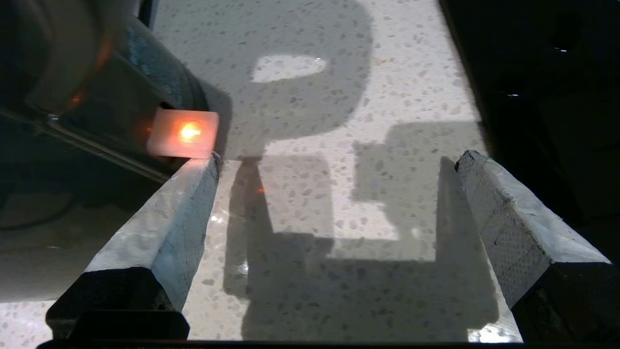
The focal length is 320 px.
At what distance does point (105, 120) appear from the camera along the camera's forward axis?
91 millimetres

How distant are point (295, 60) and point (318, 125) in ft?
0.132

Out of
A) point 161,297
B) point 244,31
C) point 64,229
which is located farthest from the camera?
point 244,31

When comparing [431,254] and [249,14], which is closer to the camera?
[431,254]

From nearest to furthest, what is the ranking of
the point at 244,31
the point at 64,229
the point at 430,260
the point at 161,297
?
1. the point at 161,297
2. the point at 64,229
3. the point at 430,260
4. the point at 244,31

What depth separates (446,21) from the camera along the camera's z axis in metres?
0.156

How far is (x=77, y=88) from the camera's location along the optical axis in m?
0.082

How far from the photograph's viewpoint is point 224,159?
0.509ft

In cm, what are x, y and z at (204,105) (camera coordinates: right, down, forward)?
(-5.3, -3.5, 16.0)

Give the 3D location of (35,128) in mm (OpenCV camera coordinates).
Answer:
(-65, -11, 75)

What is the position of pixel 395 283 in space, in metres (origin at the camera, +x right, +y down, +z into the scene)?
(0.034, 0.044, 0.126)

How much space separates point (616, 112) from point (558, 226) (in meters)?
0.081

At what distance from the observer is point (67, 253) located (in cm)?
10.9

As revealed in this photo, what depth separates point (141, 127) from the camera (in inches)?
4.14

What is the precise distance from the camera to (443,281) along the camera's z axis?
0.123 m

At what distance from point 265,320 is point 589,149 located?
149mm

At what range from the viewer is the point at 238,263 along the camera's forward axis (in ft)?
0.456

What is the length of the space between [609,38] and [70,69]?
0.203 metres

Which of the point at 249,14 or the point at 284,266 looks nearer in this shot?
the point at 284,266

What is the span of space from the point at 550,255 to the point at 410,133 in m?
0.078

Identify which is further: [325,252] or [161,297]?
[325,252]

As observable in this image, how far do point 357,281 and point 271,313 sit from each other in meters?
0.038

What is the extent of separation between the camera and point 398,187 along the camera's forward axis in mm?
137
